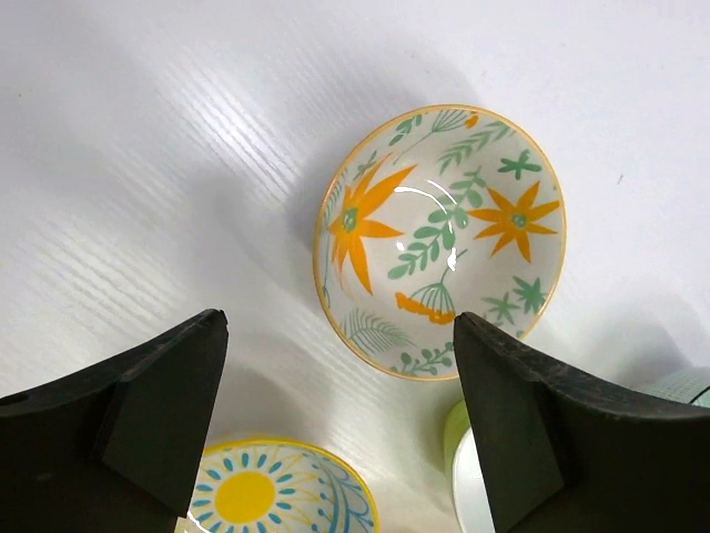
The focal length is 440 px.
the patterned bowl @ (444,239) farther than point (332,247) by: 4 centimeters
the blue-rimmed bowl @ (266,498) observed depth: 23 centimeters
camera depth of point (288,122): 21 centimeters
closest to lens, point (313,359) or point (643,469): point (643,469)
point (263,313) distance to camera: 22 centimeters
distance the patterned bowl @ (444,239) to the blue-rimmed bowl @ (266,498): 17 centimeters
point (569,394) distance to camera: 8 centimeters
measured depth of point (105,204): 19 centimeters
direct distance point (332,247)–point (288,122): 7 centimeters
